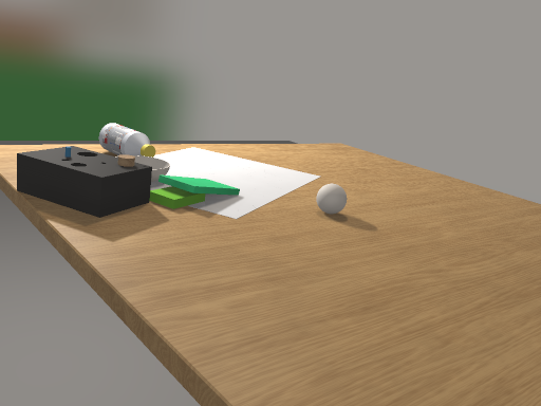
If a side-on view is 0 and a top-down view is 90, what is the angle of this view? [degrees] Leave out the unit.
16
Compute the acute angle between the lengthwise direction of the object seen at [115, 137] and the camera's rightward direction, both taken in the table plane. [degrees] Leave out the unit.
44
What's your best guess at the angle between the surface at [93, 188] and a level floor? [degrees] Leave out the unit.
90
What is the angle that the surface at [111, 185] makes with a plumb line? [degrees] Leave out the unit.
0
